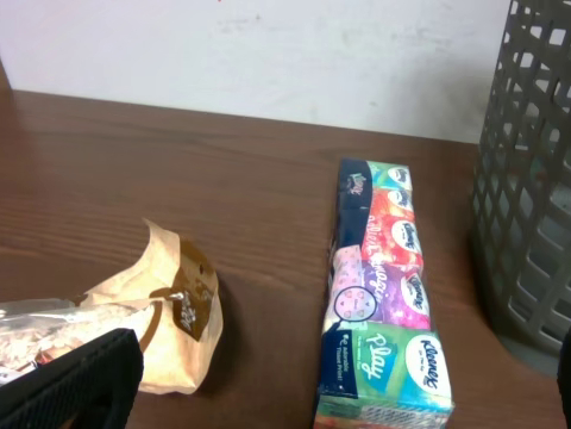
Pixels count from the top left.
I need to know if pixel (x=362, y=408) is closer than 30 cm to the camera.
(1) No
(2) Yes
(2)

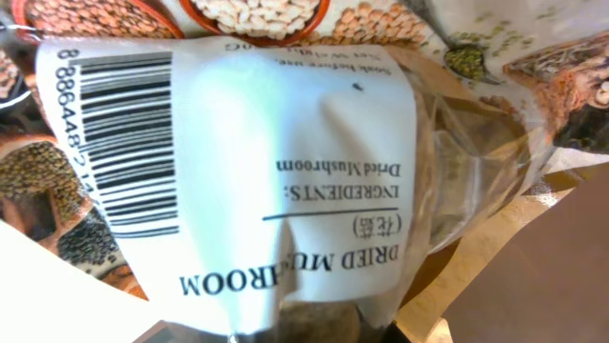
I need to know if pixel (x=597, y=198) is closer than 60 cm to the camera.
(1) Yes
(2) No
(1)

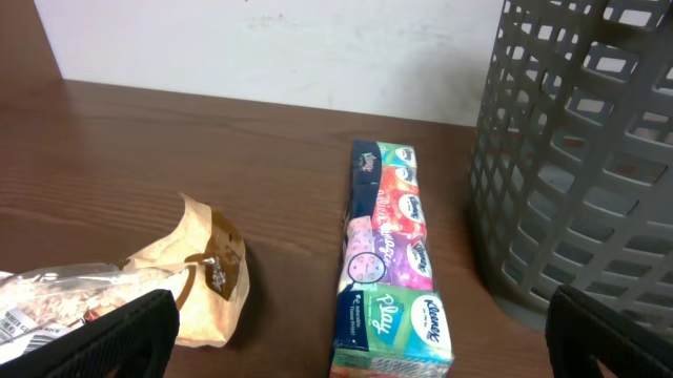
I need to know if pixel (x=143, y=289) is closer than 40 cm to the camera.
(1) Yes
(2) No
(1)

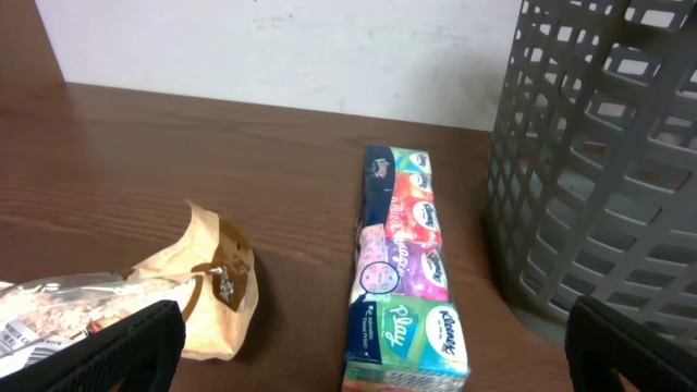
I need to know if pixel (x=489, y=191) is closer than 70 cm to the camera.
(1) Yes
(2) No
(1)

